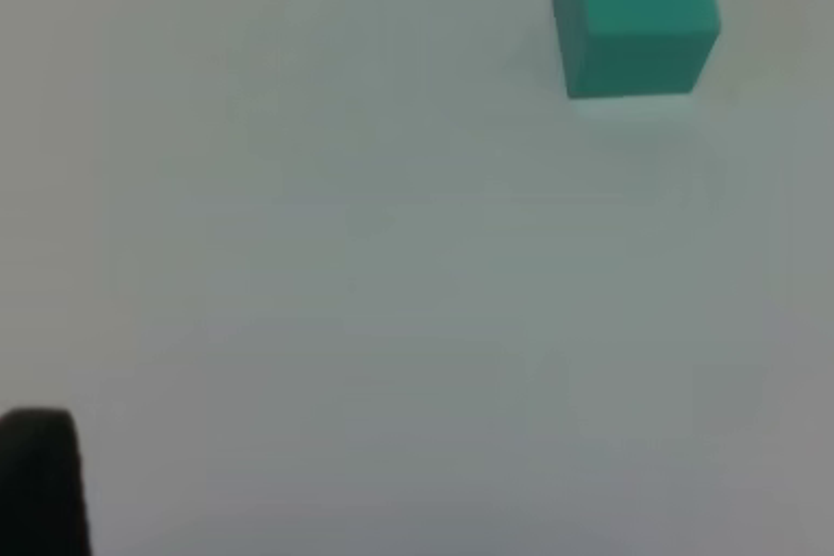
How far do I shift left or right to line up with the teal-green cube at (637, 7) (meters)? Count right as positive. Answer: 0.039
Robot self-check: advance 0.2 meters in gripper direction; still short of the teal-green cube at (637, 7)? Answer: yes
